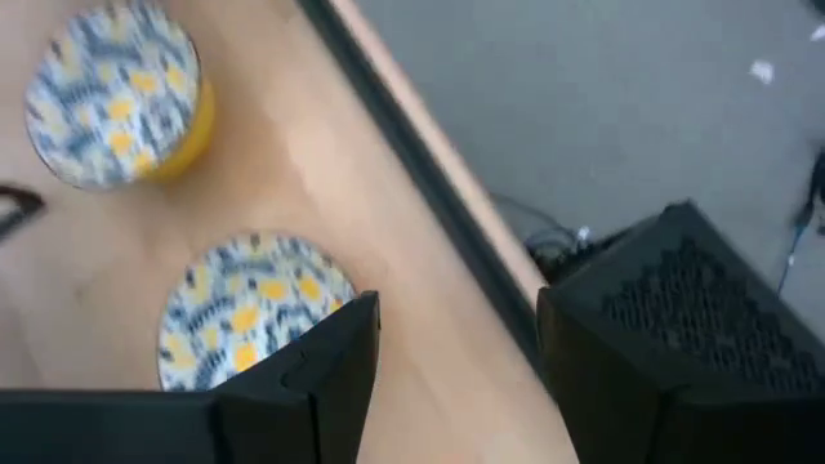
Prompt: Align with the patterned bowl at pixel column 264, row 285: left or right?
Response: Left.

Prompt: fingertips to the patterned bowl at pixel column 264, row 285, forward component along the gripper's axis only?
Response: 14.3 cm.

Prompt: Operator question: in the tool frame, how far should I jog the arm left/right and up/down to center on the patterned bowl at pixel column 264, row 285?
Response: Left: 10.8 cm, down: 7.0 cm.

